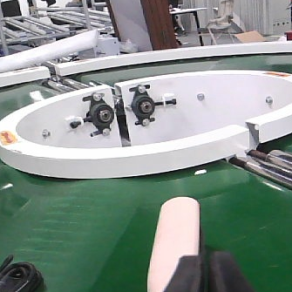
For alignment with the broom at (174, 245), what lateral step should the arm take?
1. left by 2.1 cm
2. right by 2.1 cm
1
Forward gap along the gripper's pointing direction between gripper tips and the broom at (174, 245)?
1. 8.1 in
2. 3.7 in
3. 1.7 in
1
